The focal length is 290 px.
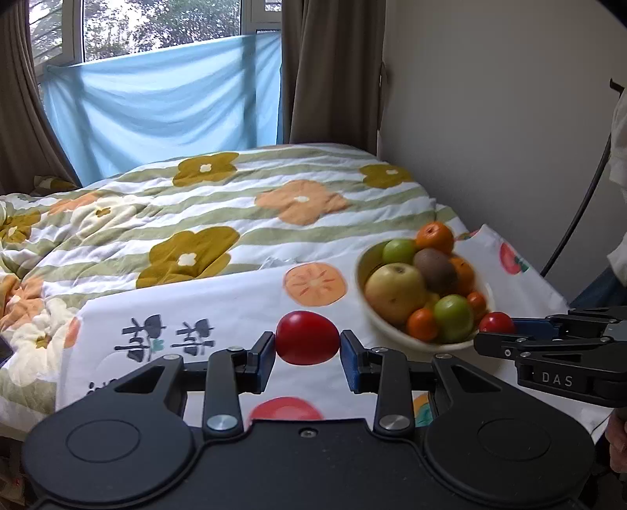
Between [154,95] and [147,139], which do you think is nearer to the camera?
[154,95]

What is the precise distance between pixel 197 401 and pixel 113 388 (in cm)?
21.5

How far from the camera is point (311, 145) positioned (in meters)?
1.326

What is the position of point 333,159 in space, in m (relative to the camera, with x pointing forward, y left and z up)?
(1.179, -0.105, 0.482)

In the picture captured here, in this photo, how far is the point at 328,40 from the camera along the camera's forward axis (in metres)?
1.062

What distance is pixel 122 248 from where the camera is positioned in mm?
735

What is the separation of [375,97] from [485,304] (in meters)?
1.352

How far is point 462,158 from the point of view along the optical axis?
96.4 cm

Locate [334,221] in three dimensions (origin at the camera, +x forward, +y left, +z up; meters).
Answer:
(0.849, -0.077, 0.151)

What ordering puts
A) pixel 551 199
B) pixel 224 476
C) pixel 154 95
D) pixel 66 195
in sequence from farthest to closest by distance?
pixel 154 95 > pixel 66 195 > pixel 551 199 > pixel 224 476

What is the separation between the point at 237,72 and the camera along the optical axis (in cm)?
121.9

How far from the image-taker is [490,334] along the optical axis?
0.176 m

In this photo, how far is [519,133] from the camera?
68.4cm

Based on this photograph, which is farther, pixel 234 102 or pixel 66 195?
pixel 234 102

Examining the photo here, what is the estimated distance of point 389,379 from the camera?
0.084 m

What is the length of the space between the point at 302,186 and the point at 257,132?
28.94 inches

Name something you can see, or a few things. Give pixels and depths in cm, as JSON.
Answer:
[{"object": "bowl", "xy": [387, 327], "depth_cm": 30.0}, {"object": "red tomato", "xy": [307, 337], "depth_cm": 14.0}, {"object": "wall", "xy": [489, 117], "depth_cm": 77.2}, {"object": "flowered quilt", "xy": [220, 219], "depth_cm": 82.2}]

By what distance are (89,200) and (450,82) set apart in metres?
1.485
